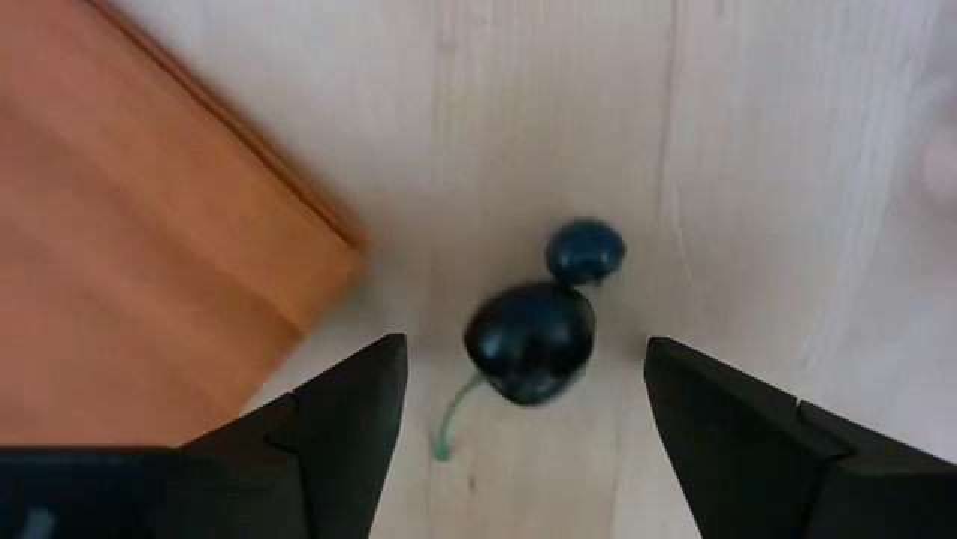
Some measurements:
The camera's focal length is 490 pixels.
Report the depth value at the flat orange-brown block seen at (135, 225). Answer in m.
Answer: 0.102 metres
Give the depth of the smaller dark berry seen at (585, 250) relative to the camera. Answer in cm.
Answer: 10.0 centimetres
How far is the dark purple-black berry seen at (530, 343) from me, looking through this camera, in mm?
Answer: 99 millimetres
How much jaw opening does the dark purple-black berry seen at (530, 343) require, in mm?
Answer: 27 millimetres
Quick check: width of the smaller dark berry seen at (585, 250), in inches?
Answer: 0.7 inches
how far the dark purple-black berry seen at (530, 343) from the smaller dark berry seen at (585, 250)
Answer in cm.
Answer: 2.2 centimetres
